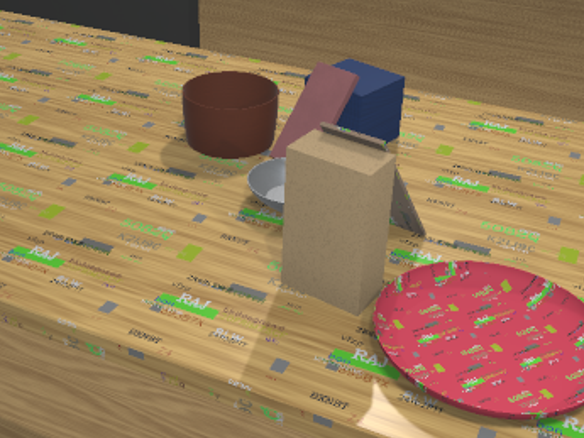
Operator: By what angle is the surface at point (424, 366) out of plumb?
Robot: 90°
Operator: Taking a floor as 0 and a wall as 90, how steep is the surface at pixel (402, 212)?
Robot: 53°
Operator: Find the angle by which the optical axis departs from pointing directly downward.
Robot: 58°
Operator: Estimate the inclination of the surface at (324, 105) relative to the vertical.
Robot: 40°
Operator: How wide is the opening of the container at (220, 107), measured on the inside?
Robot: 0.126 m
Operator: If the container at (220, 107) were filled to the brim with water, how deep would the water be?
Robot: 0.069 m
